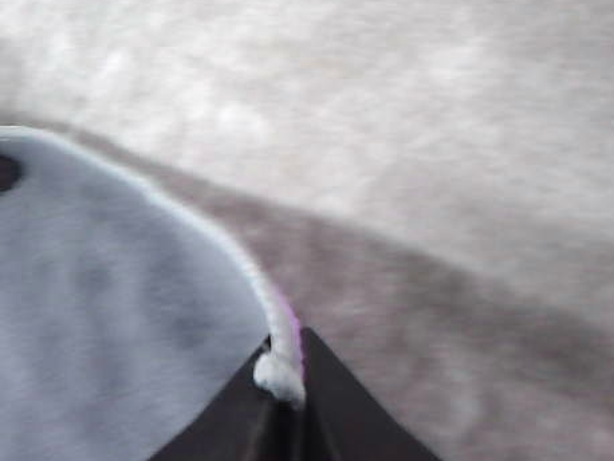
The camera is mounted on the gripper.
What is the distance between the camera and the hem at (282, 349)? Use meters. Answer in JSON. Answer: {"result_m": 0.116}
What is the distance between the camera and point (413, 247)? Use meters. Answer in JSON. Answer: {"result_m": 0.144}
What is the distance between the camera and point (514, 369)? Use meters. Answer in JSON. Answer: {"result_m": 0.125}
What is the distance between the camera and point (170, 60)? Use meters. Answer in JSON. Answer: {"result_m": 0.214}
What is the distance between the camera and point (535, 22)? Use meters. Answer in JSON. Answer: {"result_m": 0.140}
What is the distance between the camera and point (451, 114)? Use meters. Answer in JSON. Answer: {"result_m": 0.147}
